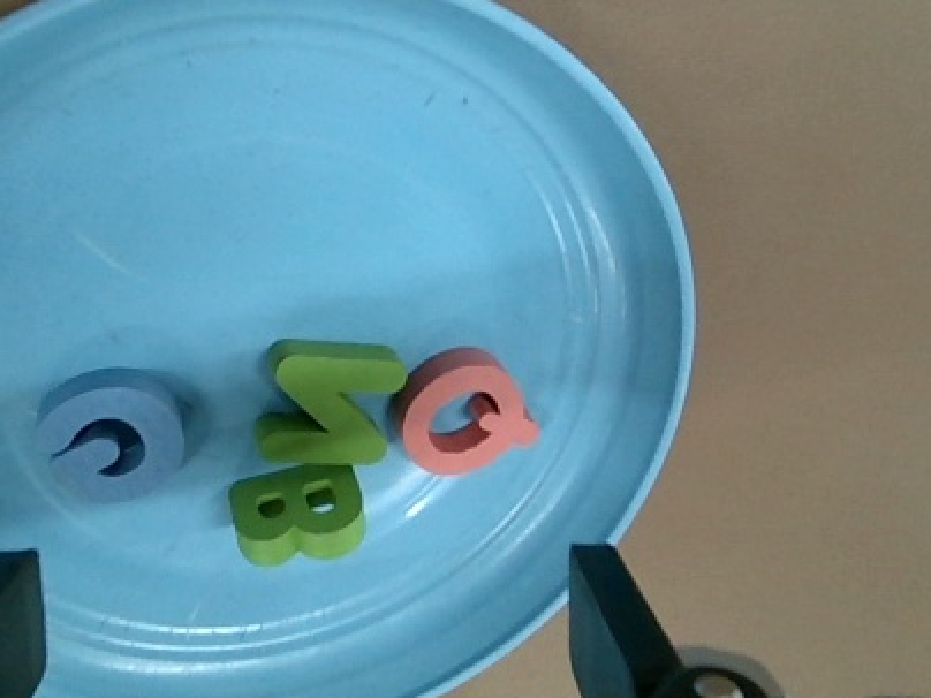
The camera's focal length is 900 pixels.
The distance separating the blue plate @ (178, 141) from the fingertips is 8.7 centimetres.
